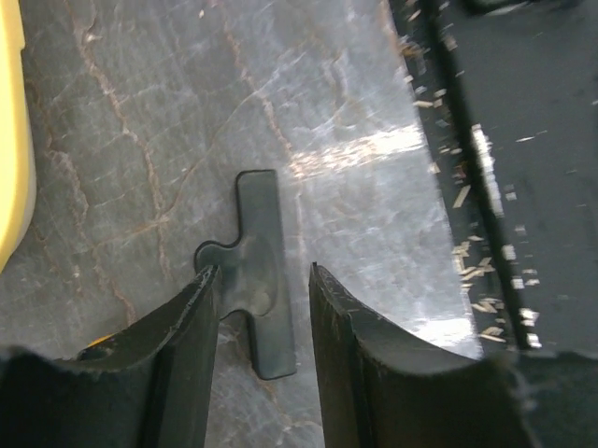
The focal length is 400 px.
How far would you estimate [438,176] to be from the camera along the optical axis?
20.8 centimetres

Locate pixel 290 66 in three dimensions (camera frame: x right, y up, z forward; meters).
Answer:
(-0.005, 0.080, 0.204)

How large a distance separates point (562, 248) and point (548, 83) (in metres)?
0.08

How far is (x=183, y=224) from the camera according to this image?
203 millimetres

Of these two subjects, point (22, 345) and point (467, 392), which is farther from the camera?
point (22, 345)

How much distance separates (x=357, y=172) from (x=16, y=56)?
0.483ft

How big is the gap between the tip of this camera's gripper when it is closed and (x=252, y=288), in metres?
0.06

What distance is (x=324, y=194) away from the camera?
203 millimetres

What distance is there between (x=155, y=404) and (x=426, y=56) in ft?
0.68

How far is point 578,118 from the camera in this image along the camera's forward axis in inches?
7.89

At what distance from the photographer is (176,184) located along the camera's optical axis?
7.99 inches

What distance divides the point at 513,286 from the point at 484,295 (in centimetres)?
1.4

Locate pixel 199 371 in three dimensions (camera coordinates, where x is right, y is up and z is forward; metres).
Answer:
(-0.025, -0.037, 0.098)

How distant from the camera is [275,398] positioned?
20.1 cm

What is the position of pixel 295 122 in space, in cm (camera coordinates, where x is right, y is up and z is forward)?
(-0.2, 5.1, 20.4)

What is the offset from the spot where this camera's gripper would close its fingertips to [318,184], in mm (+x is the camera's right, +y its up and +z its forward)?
(22, 39, 54)

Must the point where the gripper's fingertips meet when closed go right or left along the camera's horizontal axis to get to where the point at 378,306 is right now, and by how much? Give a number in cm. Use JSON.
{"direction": "right", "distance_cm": 5.2}

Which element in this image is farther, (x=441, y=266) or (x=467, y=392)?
(x=441, y=266)

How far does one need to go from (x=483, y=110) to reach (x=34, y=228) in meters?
0.24

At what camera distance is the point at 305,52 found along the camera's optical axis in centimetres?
20.4

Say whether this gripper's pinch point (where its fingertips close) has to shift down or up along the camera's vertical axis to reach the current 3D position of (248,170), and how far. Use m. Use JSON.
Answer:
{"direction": "up", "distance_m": 0.046}

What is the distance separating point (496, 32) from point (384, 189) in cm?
9.4

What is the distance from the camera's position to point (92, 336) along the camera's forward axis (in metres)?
0.20

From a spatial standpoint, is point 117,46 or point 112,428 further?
point 117,46

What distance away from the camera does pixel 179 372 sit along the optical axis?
7.5 cm
